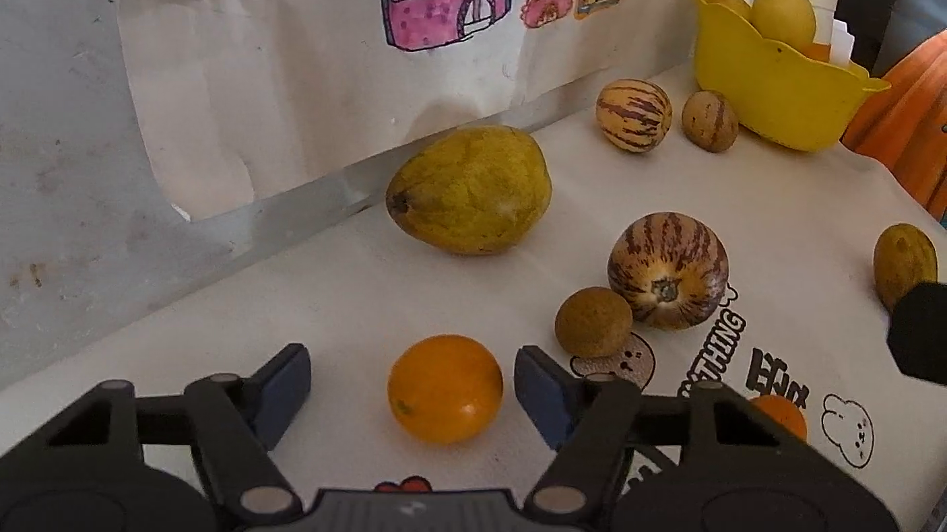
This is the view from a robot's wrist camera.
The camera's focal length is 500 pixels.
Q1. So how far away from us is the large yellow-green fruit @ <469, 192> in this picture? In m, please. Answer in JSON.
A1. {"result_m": 0.19}

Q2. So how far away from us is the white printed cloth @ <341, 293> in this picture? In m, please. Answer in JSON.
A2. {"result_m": 0.19}

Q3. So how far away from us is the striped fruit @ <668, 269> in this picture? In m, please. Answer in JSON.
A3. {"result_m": 0.17}

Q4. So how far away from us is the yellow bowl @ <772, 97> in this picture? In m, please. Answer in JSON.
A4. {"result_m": 0.32}

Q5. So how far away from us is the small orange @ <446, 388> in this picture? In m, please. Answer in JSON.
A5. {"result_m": 0.14}

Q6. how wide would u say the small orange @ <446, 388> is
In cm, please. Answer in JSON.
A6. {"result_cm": 4}

